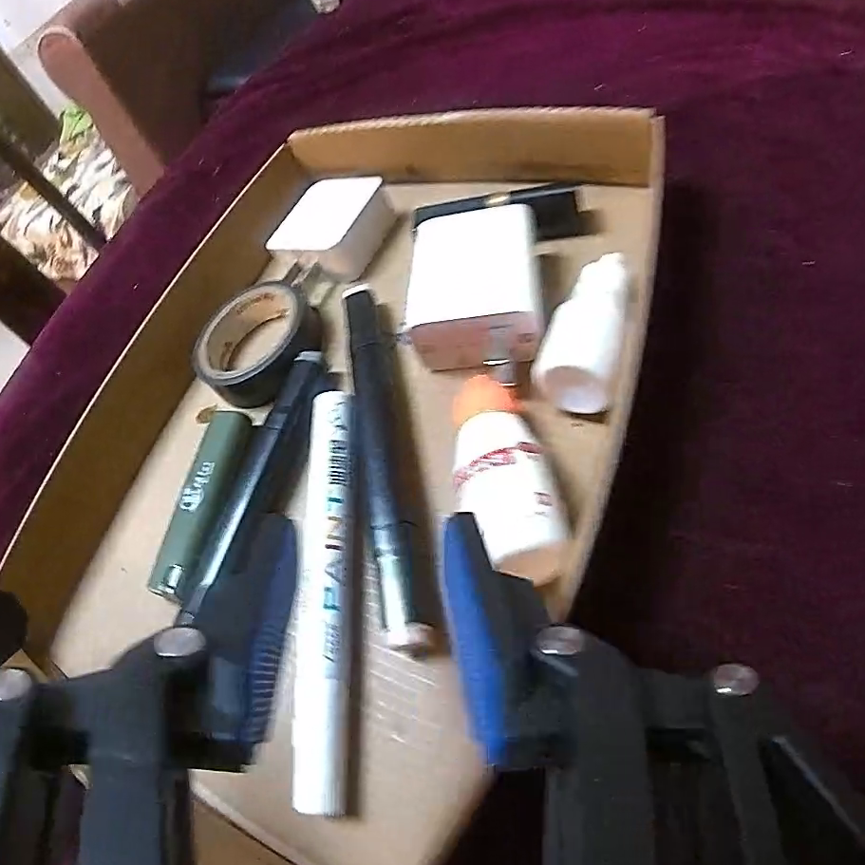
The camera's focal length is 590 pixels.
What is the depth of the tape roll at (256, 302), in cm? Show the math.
Physical size ~ 5.5 cm
Edge pixels: (213, 389), (302, 293)
Apparent size = sqrt((302 - 213)**2 + (389 - 293)**2) = 131 px
Distance from the camera = focal length * physical size / apparent size = 590 * 5.5 / 131 = 24.8 cm
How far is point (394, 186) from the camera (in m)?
0.29
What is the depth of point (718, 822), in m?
0.05
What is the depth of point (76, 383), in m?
0.32
